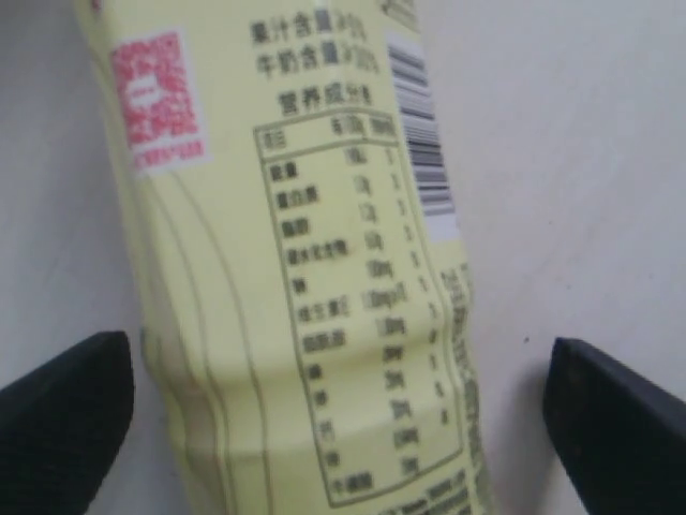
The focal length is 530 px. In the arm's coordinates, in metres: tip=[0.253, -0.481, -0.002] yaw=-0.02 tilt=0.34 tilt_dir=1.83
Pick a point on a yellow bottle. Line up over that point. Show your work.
Yellow bottle: pixel (288, 269)
Where the gripper would land: (348, 374)
Gap right in the image ≈ -0.005 m
Gap up in the image ≈ 0.028 m
Image right, in the arm's axes = (cos(yaw), sin(yaw)) = (cos(-0.02), sin(-0.02)) = (1.000, -0.020)
Image up, in the arm's axes = (-sin(yaw), cos(yaw)) = (0.020, 1.000)
Move = gap right × image right + gap up × image up = -0.005 × (1.000, -0.020) + 0.028 × (0.020, 1.000) = (-0.004, 0.028) m
New position = tip + move = (0.253, -0.481) + (-0.004, 0.028) = (0.249, -0.453) m
Distance to move = √((-0.004)² + 0.028²) = 0.028 m
Lined up before moving (within 0.02 m)? 0.028 ≥ 0.02, so no
